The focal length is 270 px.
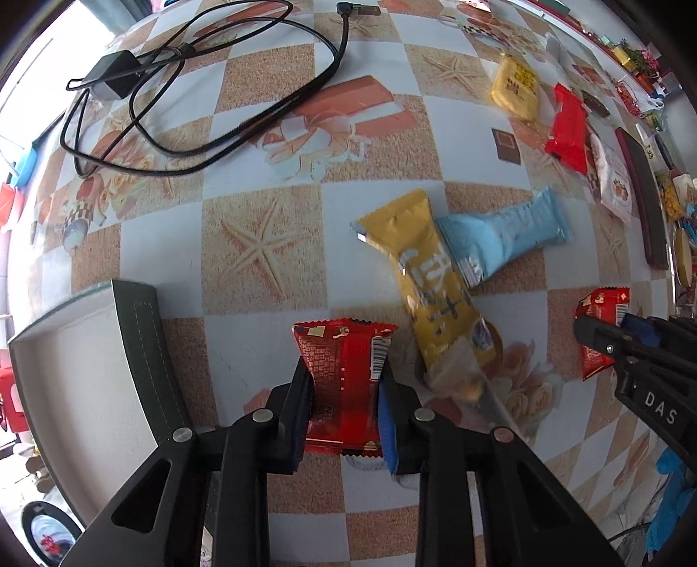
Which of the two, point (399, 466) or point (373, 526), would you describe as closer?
point (399, 466)

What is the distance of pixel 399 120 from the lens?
0.129 metres

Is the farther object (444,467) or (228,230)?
(228,230)

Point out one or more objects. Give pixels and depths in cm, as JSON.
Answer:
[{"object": "long mustard-yellow bar wrapper", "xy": [431, 284], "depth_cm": 11.4}, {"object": "small red square packet", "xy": [340, 384], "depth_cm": 10.0}, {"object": "matte light-blue pillow pack", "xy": [505, 235], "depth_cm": 11.6}]

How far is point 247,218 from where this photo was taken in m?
0.128

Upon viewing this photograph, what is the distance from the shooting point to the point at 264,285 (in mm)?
128

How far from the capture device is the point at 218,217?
0.418 feet

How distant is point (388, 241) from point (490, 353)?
0.080 m

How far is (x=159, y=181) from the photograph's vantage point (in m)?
0.127

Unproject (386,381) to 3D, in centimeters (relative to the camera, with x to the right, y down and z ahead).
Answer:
(1.6, 3.1, 9.6)

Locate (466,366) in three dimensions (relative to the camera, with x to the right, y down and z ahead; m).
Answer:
(0.060, 0.033, 0.116)

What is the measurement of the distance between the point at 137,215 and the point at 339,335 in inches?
5.76

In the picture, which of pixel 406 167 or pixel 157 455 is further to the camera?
pixel 406 167

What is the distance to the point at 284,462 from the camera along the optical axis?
6.3cm

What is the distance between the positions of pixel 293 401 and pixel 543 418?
0.165 m

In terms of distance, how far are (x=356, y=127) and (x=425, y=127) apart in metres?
0.042

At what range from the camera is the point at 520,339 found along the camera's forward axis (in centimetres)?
13.0

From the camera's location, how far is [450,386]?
119 mm
